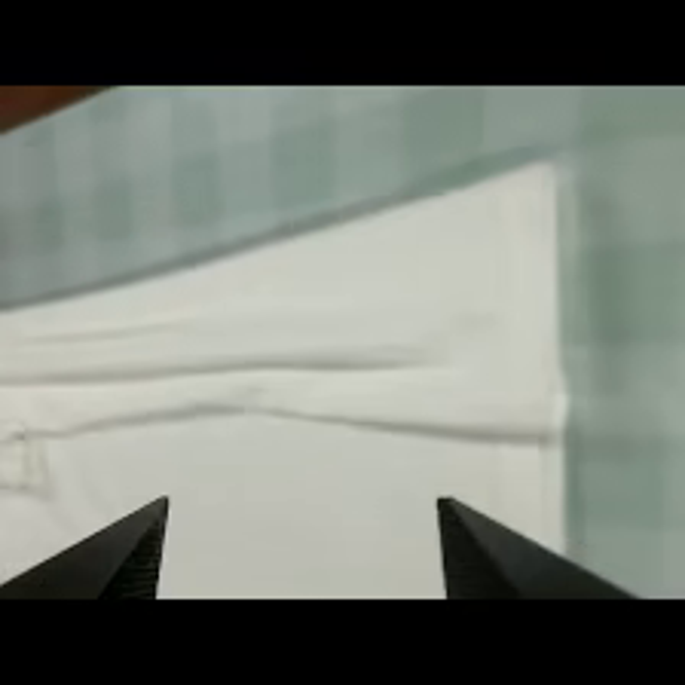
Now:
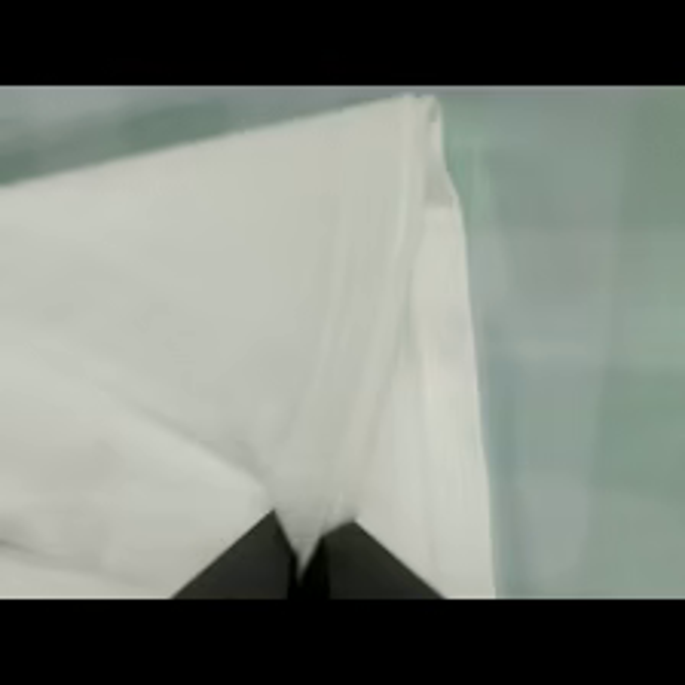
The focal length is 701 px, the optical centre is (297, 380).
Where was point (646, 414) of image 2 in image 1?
out of view
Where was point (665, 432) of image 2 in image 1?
out of view
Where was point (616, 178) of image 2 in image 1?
out of view
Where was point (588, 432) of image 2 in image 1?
out of view
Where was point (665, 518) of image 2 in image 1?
out of view
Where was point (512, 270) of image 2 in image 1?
out of view
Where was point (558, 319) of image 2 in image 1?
out of view
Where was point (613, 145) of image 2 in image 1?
out of view
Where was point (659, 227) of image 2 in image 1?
out of view
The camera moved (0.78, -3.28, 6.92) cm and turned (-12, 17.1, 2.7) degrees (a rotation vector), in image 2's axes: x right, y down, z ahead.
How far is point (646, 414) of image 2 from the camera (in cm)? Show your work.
In image 1: out of view, so can't triangulate
Estimated depth ≈ 21.4 cm
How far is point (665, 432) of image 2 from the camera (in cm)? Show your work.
In image 1: out of view, so can't triangulate
Estimated depth ≈ 21.4 cm
